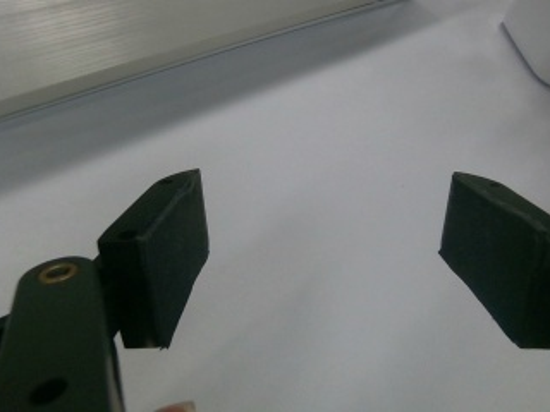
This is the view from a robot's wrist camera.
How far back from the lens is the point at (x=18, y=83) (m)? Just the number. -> 0.206
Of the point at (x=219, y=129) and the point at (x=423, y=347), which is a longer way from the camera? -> point at (x=219, y=129)
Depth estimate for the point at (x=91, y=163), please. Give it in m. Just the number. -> 0.202
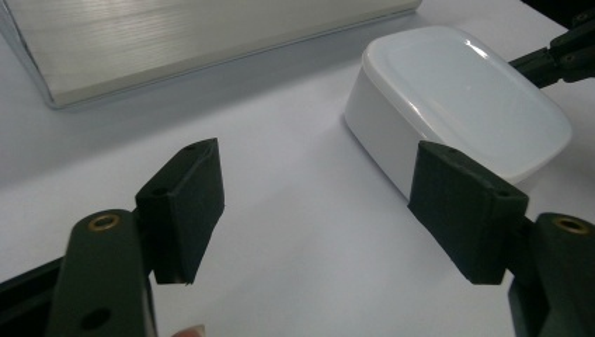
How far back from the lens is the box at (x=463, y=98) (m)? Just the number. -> 0.191
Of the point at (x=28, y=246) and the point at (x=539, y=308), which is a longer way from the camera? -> point at (x=28, y=246)
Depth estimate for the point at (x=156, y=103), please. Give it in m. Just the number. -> 0.219
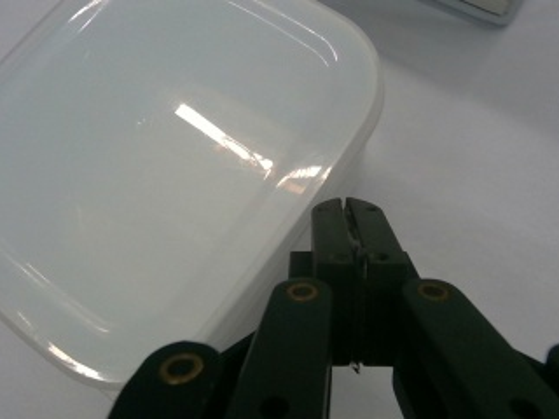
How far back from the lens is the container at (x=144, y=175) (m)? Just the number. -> 0.180
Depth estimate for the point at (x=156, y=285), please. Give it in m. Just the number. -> 0.165
